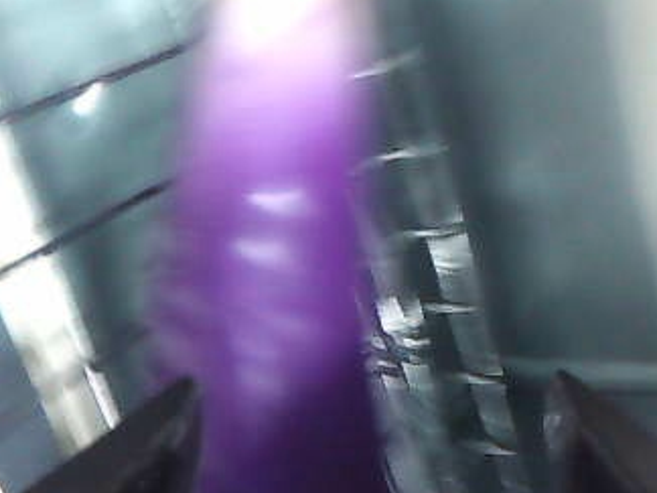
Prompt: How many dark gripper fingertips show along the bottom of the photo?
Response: There are two dark gripper fingertips.

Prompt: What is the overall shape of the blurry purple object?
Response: Long and narrow

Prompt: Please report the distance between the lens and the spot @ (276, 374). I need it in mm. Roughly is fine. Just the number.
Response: 146

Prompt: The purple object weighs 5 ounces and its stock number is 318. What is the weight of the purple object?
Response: 5 ounces

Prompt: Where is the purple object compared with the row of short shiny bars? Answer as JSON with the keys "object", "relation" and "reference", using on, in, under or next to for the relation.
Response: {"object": "purple object", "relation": "next to", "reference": "row of short shiny bars"}

